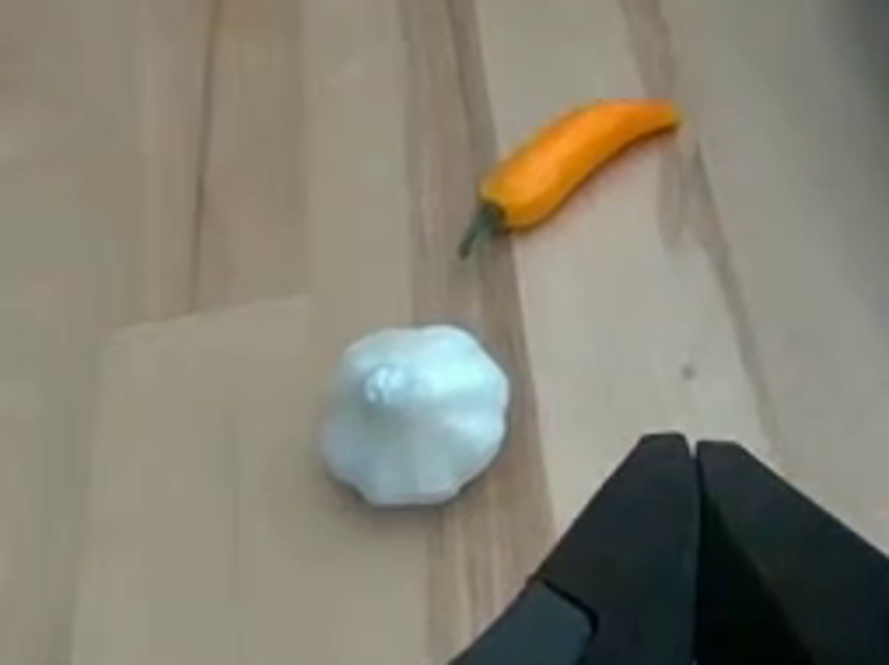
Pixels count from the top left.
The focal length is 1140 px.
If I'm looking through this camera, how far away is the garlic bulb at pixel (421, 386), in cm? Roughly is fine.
21cm
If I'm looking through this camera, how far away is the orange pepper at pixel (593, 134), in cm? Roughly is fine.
26cm
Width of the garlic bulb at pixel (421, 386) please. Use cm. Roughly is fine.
3cm
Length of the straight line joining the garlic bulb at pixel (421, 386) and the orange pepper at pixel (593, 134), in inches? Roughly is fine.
3in
